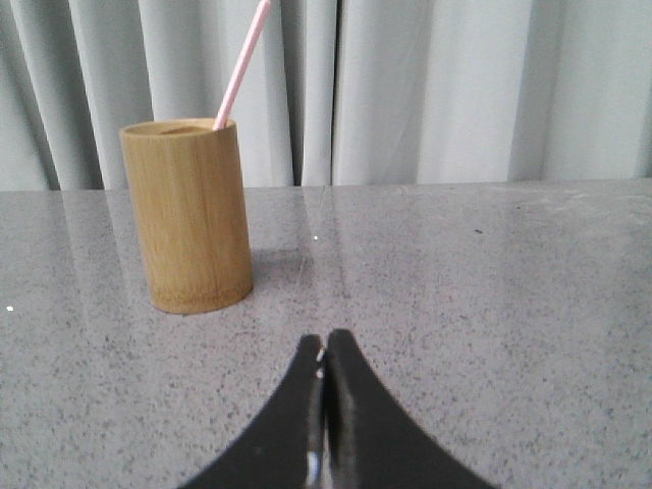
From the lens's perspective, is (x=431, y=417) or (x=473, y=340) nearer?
(x=431, y=417)

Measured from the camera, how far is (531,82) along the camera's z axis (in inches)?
25.12

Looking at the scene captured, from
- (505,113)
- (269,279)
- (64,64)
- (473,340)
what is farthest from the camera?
(64,64)

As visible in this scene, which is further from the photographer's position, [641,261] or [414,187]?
[414,187]

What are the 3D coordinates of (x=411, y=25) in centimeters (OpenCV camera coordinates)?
(11.3, -26.4, 64.4)

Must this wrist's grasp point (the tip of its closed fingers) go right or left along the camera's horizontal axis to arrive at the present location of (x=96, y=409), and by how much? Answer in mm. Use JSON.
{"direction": "left", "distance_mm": 124}

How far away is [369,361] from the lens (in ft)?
0.99

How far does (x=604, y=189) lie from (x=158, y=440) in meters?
0.59

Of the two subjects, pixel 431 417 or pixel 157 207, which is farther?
pixel 157 207

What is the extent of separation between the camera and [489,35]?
622mm

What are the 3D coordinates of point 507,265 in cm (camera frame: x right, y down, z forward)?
(15.6, 2.7, 42.4)

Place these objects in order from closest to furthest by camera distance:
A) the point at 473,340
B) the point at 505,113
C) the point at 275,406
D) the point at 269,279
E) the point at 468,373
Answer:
the point at 275,406
the point at 468,373
the point at 473,340
the point at 269,279
the point at 505,113

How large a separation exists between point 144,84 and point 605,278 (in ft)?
2.03

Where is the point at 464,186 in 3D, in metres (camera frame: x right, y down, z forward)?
(0.185, -0.060, 0.659)

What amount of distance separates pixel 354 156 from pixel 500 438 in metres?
0.48

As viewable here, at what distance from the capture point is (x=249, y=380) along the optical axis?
0.950 ft

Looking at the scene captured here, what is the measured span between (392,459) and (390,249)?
405mm

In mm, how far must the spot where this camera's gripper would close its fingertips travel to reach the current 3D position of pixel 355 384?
30

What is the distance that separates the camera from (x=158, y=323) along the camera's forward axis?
354 mm

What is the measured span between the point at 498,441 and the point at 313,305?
0.543 feet

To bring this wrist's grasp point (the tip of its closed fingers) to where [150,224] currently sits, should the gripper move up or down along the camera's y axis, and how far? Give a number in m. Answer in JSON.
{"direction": "up", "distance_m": 0.037}

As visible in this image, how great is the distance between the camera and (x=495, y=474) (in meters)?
0.22

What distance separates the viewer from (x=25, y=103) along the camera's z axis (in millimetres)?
702

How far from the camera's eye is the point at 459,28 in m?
0.64

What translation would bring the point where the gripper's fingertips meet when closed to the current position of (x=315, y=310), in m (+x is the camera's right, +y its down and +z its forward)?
(-0.008, 0.024, 0.247)

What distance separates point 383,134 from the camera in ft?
2.24

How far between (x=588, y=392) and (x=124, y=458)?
236 millimetres
